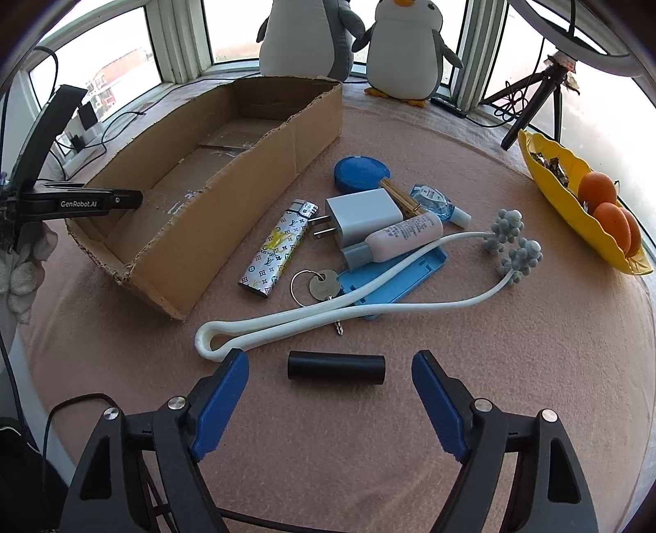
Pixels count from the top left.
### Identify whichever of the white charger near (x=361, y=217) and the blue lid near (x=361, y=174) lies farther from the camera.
the blue lid

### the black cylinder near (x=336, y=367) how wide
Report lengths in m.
0.015 m

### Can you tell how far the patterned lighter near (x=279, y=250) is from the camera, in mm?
164 mm

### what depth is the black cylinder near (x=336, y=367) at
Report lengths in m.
0.128 m

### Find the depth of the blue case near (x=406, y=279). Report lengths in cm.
16.3 cm

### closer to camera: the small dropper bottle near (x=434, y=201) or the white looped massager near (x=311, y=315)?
the white looped massager

